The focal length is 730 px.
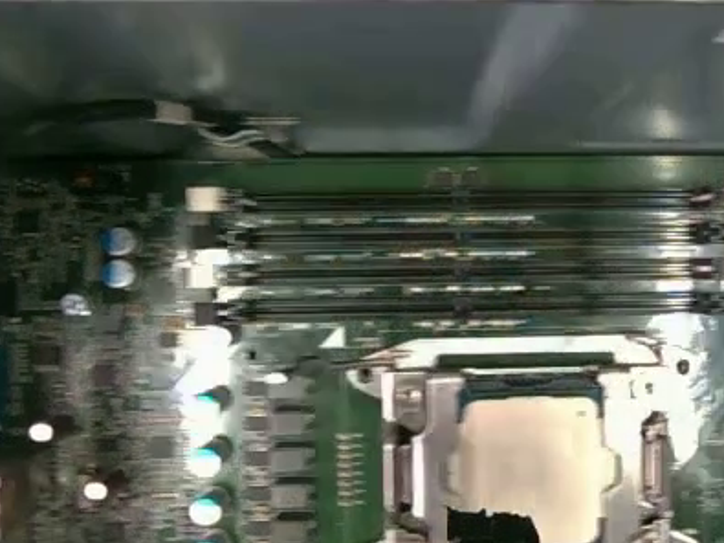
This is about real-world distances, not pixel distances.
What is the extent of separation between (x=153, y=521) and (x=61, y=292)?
0.072m

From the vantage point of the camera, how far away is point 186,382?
21.9cm

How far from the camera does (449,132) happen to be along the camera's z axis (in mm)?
184

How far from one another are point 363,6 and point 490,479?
6.51 inches

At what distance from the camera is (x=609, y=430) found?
0.673ft

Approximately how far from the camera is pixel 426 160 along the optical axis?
212 millimetres

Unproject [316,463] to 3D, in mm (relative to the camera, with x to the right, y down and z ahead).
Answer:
(-13, 56, 217)

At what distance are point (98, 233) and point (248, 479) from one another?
8.4 cm

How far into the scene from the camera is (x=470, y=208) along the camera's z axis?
8.35 inches

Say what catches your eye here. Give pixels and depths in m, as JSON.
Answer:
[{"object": "cpu", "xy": [530, 459], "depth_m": 0.205}, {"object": "socket", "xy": [413, 459], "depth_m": 0.210}]

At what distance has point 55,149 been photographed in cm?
20.7

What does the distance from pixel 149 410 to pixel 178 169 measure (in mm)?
70

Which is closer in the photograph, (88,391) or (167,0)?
(167,0)

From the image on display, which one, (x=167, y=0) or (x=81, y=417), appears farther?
(x=81, y=417)

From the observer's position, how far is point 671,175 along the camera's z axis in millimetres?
208

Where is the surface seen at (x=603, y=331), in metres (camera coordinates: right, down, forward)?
(0.072, 0.018, 0.210)

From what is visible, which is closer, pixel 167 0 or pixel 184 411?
pixel 167 0

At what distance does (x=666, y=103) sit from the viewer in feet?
0.496
